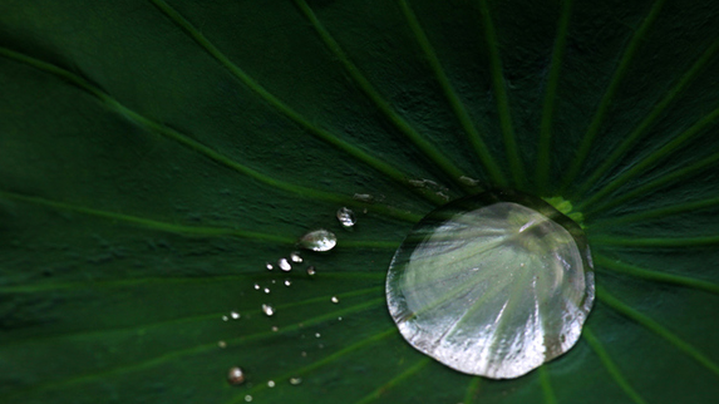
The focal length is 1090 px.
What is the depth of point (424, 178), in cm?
26.1
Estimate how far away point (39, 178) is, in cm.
24.0
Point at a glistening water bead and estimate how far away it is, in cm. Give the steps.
Location: (492, 285)
Endpoints: (387, 297), (592, 272)
Size in the image = sqrt((592 - 387)^2 + (297 - 272)^2) = 207 px
Actual size ≈ 4.8 cm
Distance from the camera = focal length * actual size / size in the image = 1090 * 4.8 / 207 = 25.3 cm
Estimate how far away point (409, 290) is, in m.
0.25
